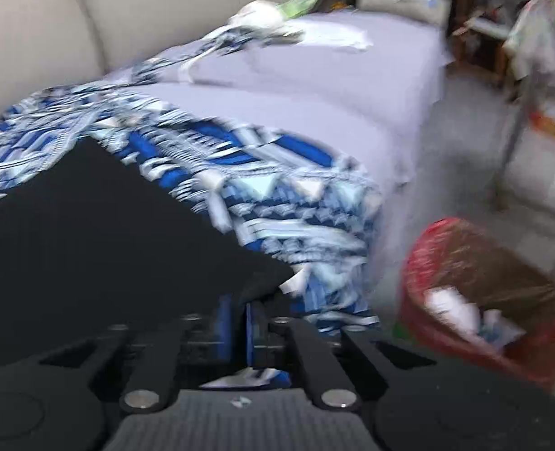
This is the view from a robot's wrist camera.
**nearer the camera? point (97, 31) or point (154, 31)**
point (97, 31)

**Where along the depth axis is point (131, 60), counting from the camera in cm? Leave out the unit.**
60.1

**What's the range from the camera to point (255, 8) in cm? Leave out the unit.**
57.8

